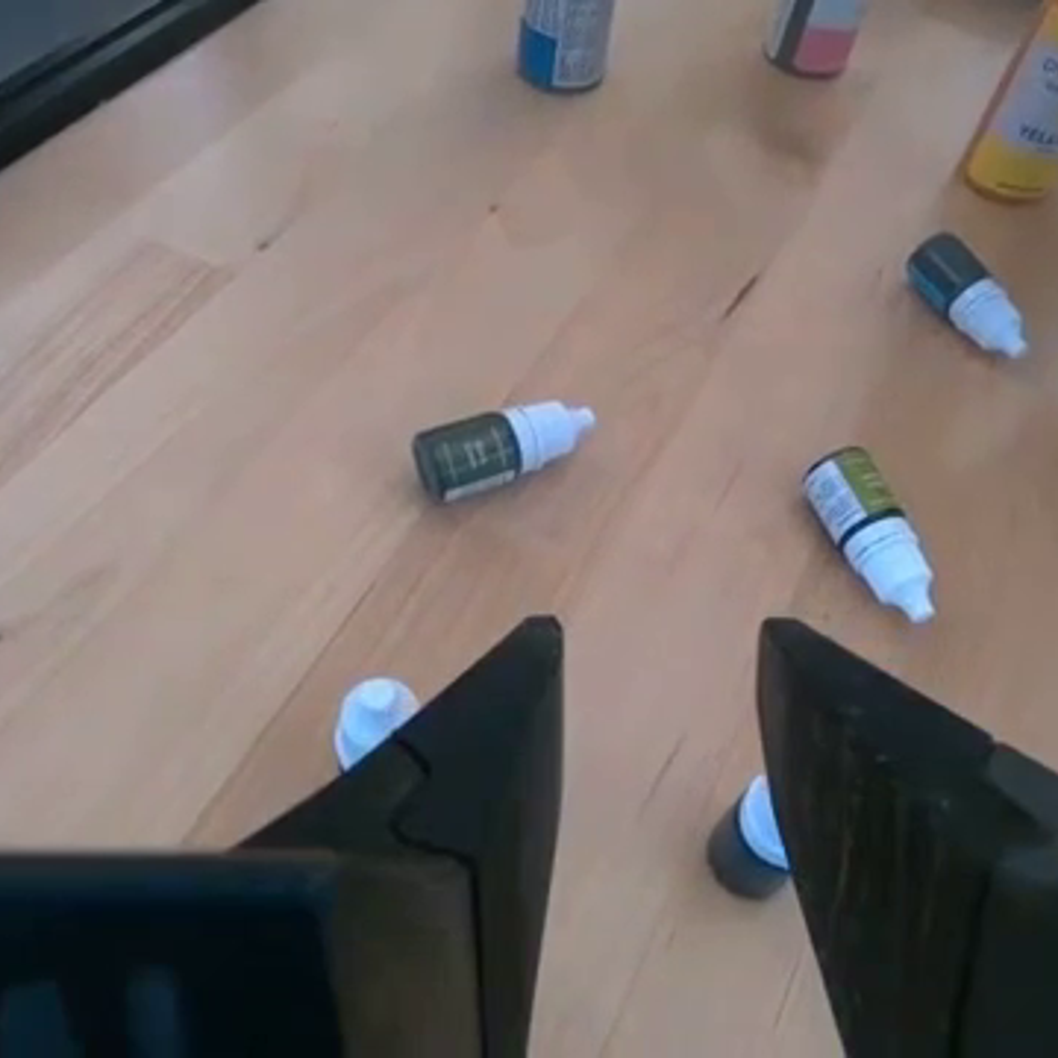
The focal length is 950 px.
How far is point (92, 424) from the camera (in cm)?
24.8
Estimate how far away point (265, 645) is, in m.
0.218
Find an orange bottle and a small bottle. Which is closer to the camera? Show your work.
Orange bottle: pixel (1038, 113), depth ≈ 32.7 cm
Small bottle: pixel (844, 486), depth ≈ 24.5 cm
Comparison: 24.5 < 32.7
Closer to the camera: small bottle
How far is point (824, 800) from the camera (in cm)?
8.6
